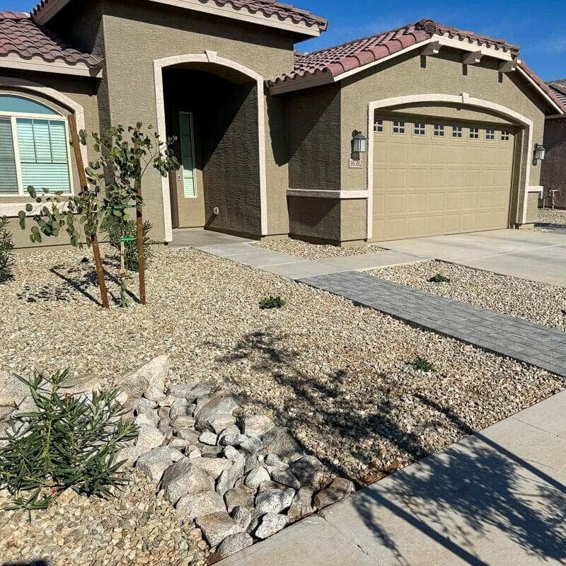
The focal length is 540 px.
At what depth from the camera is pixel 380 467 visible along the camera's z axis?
3.47m

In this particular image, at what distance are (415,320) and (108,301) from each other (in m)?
3.70

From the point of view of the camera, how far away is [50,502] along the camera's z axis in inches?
117

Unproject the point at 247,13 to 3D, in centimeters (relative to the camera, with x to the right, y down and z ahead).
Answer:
(-70, -526, 1060)

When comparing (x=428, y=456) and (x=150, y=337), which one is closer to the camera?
(x=428, y=456)

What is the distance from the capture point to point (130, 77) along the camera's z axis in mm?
9828

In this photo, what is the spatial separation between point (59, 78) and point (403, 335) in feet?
25.5

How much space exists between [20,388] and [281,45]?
9.50 meters

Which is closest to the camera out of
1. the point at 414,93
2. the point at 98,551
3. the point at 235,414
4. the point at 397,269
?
the point at 98,551

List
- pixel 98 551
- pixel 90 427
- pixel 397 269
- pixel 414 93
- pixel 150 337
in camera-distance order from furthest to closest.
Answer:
pixel 414 93
pixel 397 269
pixel 150 337
pixel 90 427
pixel 98 551

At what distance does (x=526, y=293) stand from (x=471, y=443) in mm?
4632

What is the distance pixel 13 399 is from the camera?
14.1 ft

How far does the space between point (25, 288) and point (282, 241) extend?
5.71 m

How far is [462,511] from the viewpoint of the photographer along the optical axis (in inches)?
115

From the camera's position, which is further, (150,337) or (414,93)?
(414,93)

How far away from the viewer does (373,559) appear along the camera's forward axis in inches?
102

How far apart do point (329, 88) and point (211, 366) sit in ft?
23.7

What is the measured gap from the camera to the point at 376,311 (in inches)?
265

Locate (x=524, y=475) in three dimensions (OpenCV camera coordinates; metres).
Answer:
(1.44, 1.15, 3.24)

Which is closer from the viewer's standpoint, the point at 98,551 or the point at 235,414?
the point at 98,551

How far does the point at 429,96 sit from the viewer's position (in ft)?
37.9

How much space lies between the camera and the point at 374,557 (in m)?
2.61

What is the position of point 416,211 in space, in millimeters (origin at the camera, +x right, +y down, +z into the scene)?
(3033, -1633, 12375)
